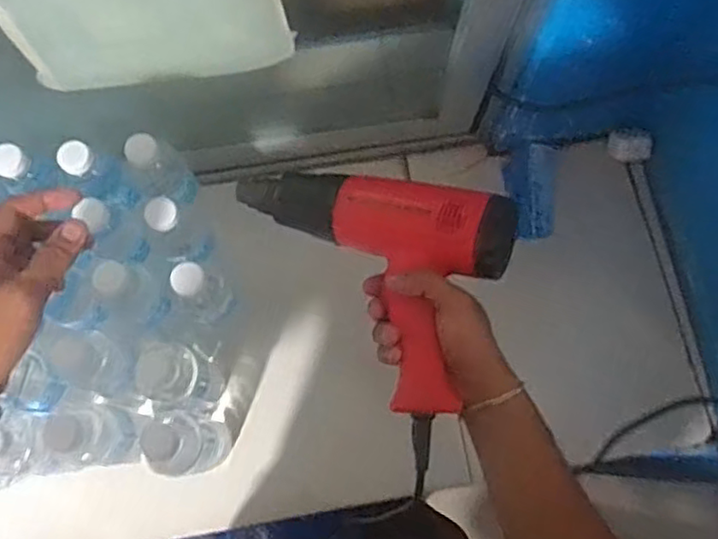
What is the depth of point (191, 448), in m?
0.656
